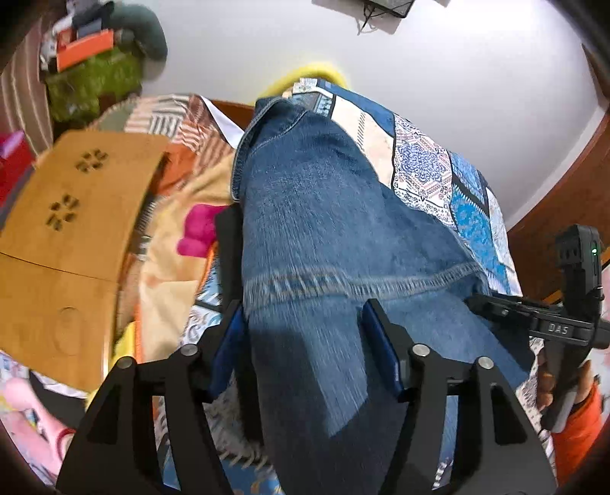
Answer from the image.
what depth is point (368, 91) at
Approx. 100 cm.
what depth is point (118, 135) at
Approx. 36 cm.
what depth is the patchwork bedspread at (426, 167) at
Approx. 46 cm.
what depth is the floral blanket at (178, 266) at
Approx. 25 cm.
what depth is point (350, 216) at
Approx. 14 cm.
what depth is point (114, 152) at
Approx. 33 cm.
